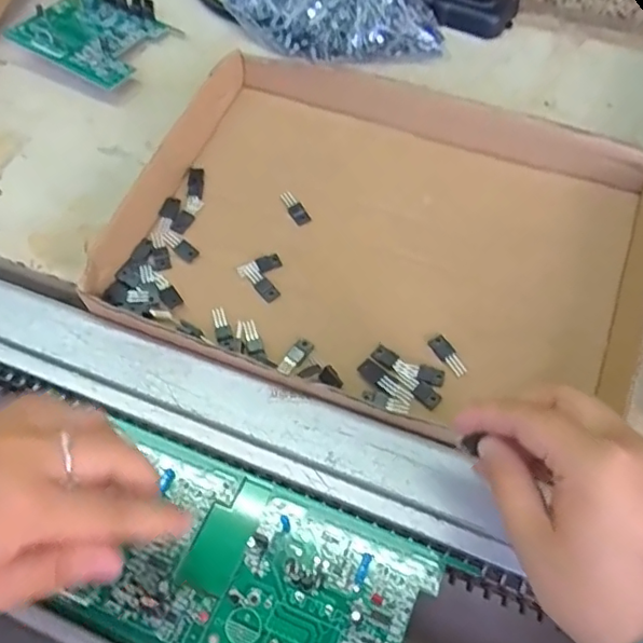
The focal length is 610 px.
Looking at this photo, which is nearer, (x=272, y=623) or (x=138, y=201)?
(x=272, y=623)

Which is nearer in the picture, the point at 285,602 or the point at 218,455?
the point at 285,602

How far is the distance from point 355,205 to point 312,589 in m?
0.249

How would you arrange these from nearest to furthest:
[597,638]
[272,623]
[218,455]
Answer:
[597,638] → [272,623] → [218,455]

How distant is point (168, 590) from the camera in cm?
28.4

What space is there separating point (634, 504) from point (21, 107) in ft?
1.649

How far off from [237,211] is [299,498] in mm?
199

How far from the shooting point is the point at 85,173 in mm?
449

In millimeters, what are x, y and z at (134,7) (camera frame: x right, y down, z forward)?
(-158, -265, 527)

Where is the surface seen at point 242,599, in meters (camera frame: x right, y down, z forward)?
(-0.037, 0.131, 0.283)

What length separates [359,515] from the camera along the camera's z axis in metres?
0.308

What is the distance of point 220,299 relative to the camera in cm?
38.3

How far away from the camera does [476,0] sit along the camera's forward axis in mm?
520

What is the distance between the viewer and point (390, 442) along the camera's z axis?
0.317 metres

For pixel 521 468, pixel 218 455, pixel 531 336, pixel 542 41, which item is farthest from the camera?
pixel 542 41

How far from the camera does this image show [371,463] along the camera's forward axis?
0.311 metres

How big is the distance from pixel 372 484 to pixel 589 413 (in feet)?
0.365

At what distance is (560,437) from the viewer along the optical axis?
0.231 metres

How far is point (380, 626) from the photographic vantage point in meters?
0.277

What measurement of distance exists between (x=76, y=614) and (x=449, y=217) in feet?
1.061

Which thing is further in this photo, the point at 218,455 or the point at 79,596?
the point at 218,455

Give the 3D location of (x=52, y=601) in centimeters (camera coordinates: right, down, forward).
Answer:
(-12.3, 12.8, 27.5)

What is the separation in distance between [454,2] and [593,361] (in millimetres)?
332
